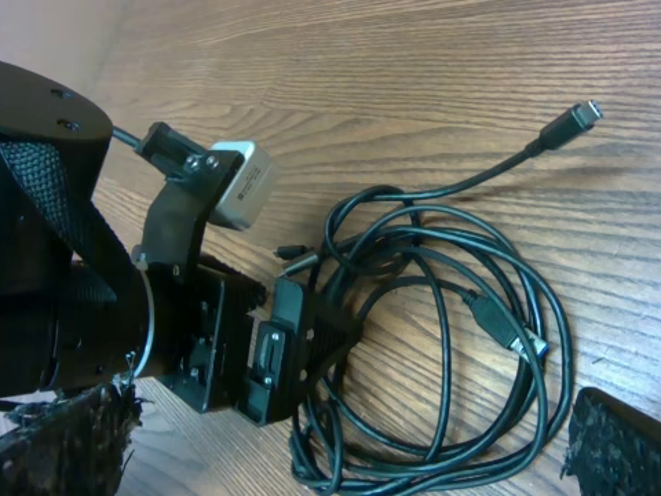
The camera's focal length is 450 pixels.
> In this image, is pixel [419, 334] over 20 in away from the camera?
No
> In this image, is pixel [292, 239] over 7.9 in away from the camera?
Yes
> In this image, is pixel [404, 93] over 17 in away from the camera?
No
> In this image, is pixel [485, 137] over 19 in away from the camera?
No
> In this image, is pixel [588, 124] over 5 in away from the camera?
Yes
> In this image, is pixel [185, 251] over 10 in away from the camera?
No
